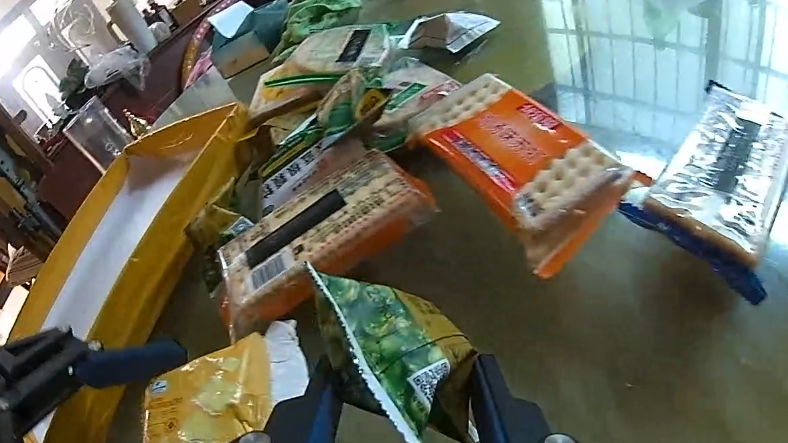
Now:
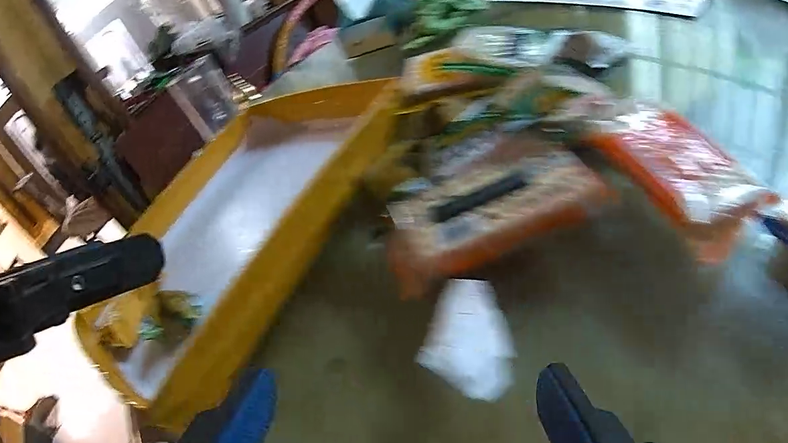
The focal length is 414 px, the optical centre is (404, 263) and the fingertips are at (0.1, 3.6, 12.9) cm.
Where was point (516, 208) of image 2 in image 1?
[324, 236]
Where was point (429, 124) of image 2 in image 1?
[262, 150]
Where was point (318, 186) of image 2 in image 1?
[153, 236]
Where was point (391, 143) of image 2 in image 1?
[232, 175]
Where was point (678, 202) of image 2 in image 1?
[509, 203]
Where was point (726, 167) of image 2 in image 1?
[574, 151]
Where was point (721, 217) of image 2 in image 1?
[564, 215]
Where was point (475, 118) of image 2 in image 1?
[300, 136]
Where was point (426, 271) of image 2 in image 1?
[240, 320]
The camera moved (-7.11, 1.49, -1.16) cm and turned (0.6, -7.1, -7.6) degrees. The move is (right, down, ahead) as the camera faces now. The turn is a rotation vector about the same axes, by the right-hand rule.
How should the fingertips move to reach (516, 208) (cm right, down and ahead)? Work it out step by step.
In image 1: (324, 236)
Lens distortion: small
With the camera's turn undone = (324, 236) rotated by (-0.6, 7.1, 7.6) degrees = (380, 234)
Shift in x = 380 - 516 = -136 px
Pixels from centre = 380 - 404 = -24 px
Depth = (focal length * move right - pixels from centre * move ahead) / shift = (414 * (-7.11) - (-24) * (-1.16)) / (-136) = (-2943.54 - 27.84) / (-136) = -2971.38 / (-136) = 21.8 cm
Right of the camera: about 6.1 cm
Down from the camera: about -3.0 cm
From the fingertips = (right, down, depth) - fingertips = (6.1, -3.0, 21.8) - (0.1, 3.6, 12.9) = (6.0, -6.6, 8.9) cm
Would closing now pinch that exact spot? no
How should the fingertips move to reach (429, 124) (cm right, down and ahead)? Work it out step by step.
In image 1: (262, 150)
Lens distortion: too large to triangulate
Depth: about 29.2 cm
Right of the camera: about 1.9 cm
Down from the camera: about -10.2 cm
From the fingertips = (right, down, depth) - fingertips = (1.9, -10.2, 29.2) - (0.1, 3.6, 12.9) = (1.8, -13.8, 16.3) cm
Would closing now pinch that exact spot? no
